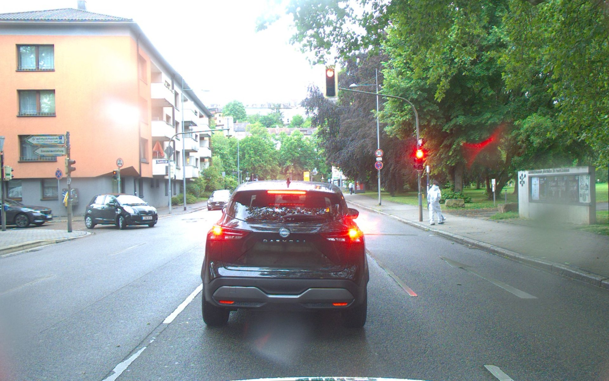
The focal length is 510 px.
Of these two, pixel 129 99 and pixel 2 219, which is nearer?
pixel 2 219

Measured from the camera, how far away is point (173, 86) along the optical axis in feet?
156

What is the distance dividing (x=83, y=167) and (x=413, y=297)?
100ft

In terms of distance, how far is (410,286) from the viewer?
8.18m

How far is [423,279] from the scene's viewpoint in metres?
8.84

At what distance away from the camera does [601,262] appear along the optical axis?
9638 millimetres

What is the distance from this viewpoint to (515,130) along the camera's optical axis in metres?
30.8

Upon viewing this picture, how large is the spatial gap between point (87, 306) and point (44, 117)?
99.1ft

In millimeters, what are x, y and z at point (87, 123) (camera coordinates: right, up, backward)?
(-14386, 3964, -33160)

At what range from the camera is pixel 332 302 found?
5.12 meters

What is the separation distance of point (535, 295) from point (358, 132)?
49.1 meters

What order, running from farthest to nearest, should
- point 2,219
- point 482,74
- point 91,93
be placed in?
point 91,93, point 482,74, point 2,219

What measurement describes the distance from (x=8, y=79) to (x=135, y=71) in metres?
7.84

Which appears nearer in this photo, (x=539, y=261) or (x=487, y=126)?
(x=539, y=261)

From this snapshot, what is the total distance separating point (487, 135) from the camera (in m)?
32.0

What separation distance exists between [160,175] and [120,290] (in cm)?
3508

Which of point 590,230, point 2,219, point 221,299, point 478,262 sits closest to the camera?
point 221,299

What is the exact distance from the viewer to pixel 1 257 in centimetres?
1350

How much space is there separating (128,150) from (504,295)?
2991 centimetres

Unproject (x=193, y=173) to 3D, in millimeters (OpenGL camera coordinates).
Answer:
(-11929, 1345, -52627)

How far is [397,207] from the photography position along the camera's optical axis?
3487 cm

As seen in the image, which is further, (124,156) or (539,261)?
(124,156)

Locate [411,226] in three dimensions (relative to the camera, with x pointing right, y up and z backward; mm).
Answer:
(4172, -1532, -20993)
